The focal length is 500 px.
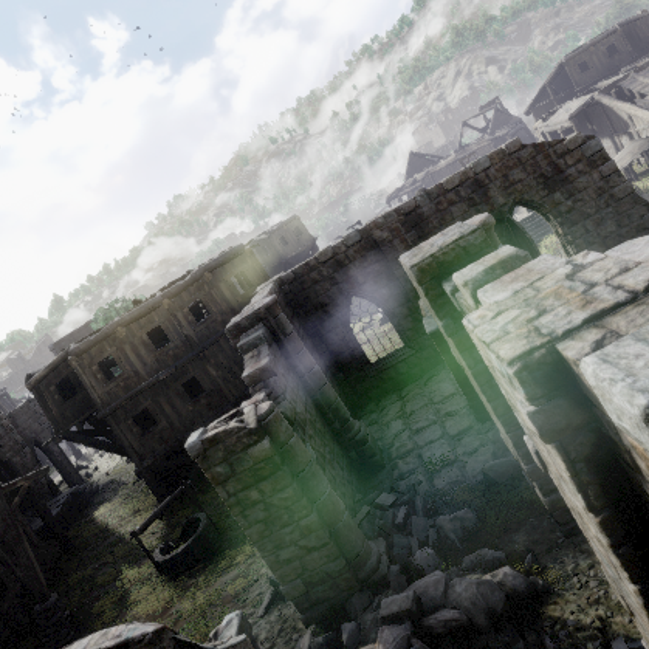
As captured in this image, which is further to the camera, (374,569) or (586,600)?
(374,569)

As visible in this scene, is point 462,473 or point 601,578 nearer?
point 601,578

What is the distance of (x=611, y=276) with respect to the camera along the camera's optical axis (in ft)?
12.7

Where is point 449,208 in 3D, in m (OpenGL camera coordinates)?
(4.48, 4.24, -17.79)

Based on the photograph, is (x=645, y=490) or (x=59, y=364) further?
(x=59, y=364)

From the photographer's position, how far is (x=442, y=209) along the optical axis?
1781 cm

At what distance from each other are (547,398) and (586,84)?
2041 inches

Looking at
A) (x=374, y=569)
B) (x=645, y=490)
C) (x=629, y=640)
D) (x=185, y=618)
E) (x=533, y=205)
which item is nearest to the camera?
(x=645, y=490)

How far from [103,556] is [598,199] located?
22.9m

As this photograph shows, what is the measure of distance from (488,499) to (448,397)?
5.34m

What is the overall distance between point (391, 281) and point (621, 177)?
28.6 ft

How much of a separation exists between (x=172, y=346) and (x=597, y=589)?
699 inches

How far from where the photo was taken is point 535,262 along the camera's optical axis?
4.98 metres

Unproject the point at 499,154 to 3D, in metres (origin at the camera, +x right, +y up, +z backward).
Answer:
(6.12, 6.04, -17.28)

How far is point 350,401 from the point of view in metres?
19.6

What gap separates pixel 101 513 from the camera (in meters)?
25.0

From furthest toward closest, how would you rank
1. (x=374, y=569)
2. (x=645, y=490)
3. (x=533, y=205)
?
(x=533, y=205)
(x=374, y=569)
(x=645, y=490)

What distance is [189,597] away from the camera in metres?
13.8

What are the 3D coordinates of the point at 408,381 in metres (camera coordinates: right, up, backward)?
(3.17, -2.12, -19.53)

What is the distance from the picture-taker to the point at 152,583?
15.6 meters

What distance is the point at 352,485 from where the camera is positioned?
44.9 ft

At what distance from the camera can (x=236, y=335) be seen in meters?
14.1

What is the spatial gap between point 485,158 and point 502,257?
13.0m
